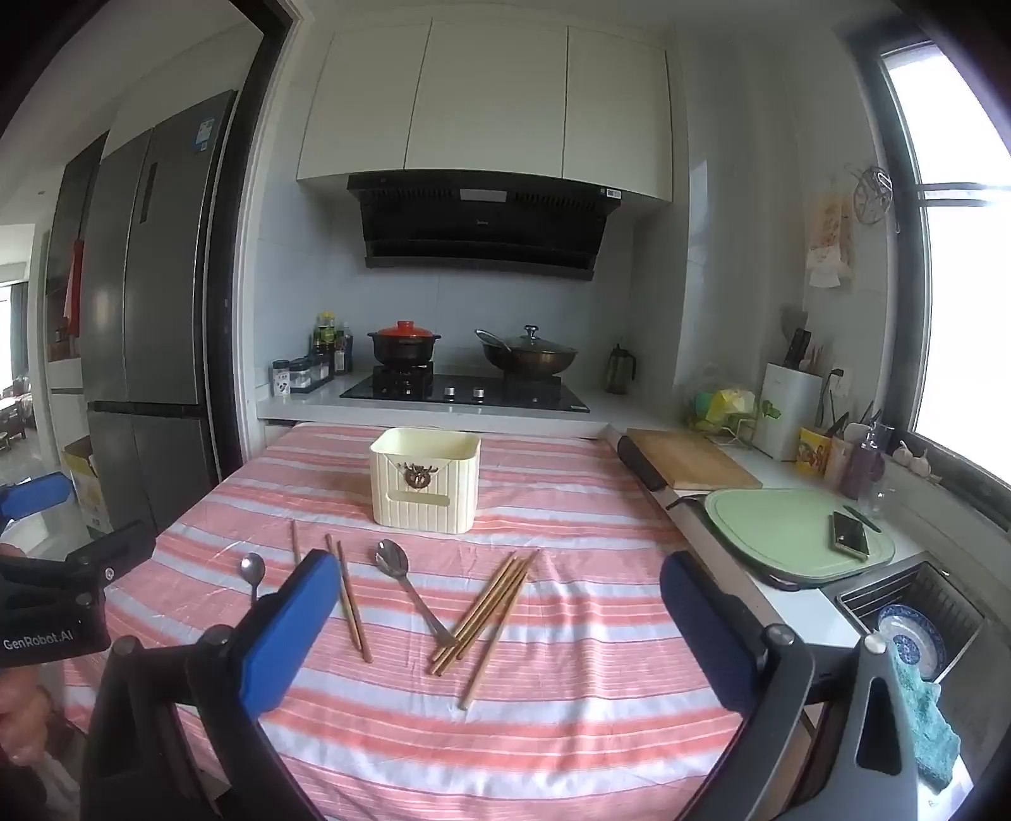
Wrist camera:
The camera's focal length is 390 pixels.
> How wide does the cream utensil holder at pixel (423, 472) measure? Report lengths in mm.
159 mm
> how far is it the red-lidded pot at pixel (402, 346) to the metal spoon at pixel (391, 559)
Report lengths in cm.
85.9 cm
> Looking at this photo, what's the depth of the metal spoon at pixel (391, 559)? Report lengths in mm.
484 mm
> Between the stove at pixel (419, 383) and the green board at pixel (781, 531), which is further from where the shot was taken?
the stove
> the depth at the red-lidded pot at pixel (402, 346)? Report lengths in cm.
119.5 cm
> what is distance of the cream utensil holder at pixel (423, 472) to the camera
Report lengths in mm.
547 mm
